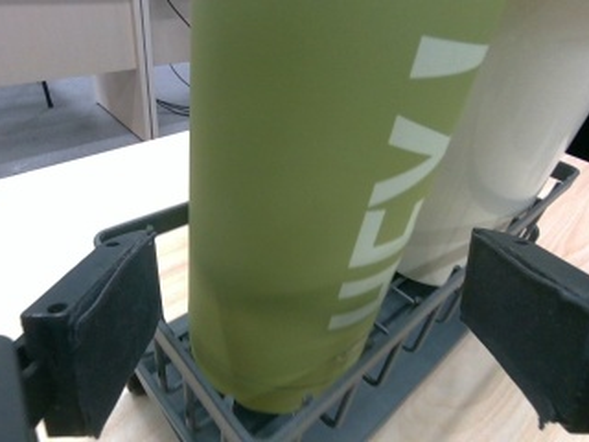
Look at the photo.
1. Estimate the distance between the camera and the green bottle @ (x=304, y=185). [cm] Digits only.
9
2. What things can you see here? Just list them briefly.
Green bottle, white cylinder, dark rack, gripper fingers, tables
3. how far away is the spot at pixel (x=391, y=249) from the camera in this shot
[cm] Digits only.
11
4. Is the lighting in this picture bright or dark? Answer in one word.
Bright
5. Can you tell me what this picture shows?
A green bottle with pale lettering stands beside a white cylindrical object in a dark rack on a table, with two black gripper fingers on either side.
